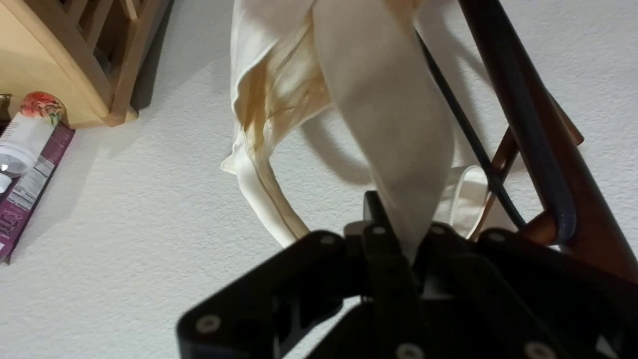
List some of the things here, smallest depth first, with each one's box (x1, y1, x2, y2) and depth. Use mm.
1. light wooden crate: [0, 0, 168, 128], 576 mm
2. white plastic bottle: [0, 92, 65, 193], 642 mm
3. purple box: [0, 123, 75, 263], 655 mm

